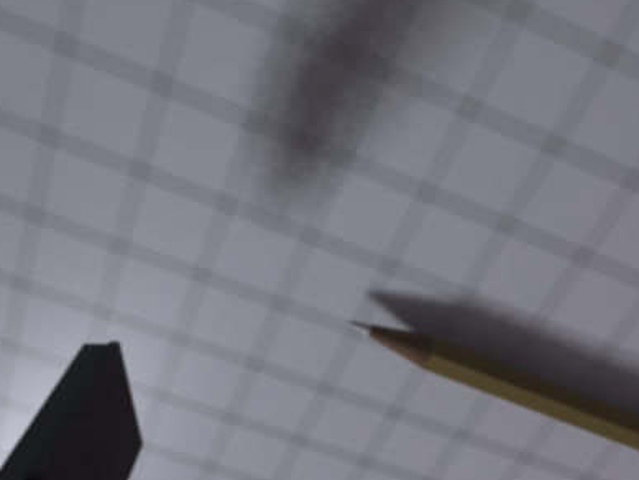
Work out how much farther point (368, 470) lies from the camera than the pencil at (523, 388) does.

Something like 2.3 cm.

I'd like the distance from the camera to point (179, 321).

Its depth is about 12.2 cm.

How far would I have to move to get from point (368, 470) to the pencil at (523, 388) in a straight line?

~4.6 cm

